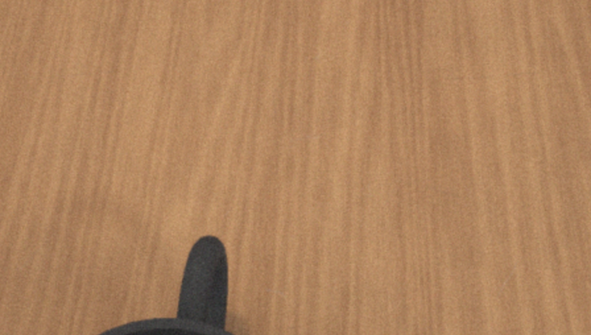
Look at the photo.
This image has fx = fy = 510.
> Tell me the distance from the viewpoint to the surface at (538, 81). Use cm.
27.7 centimetres.
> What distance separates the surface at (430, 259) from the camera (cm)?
23.2 centimetres.
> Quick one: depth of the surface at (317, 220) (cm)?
23.9 centimetres.
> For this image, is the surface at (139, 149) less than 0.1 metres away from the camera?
Nope.
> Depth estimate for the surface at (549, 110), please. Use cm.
26.9 centimetres.
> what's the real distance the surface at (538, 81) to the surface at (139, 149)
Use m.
0.202 metres.
